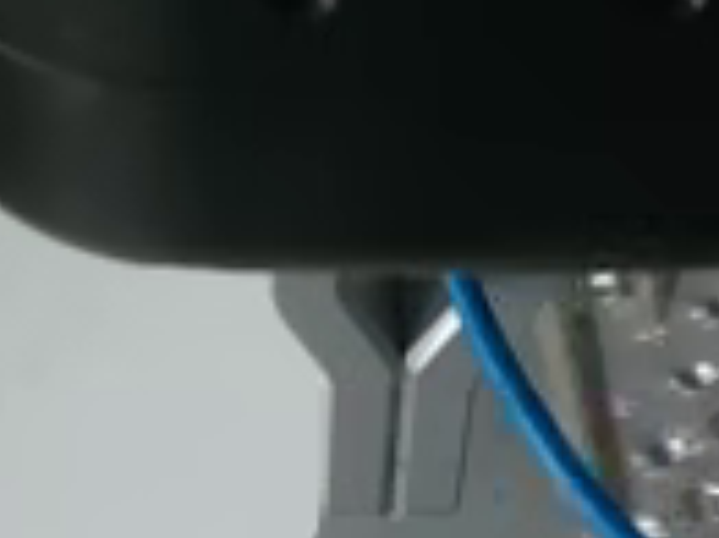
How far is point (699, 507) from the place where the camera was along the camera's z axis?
32.1 cm

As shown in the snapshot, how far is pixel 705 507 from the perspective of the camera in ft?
1.053

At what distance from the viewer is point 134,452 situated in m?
1.322

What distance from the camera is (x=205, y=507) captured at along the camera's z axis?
126.7 centimetres

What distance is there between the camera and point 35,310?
4.808 ft

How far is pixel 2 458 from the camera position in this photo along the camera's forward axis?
1.348 meters

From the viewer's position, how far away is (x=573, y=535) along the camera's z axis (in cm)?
32.1

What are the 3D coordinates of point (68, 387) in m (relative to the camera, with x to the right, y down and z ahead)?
(-0.245, 0.099, 1.391)

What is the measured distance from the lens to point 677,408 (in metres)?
0.336

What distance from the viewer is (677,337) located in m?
0.350
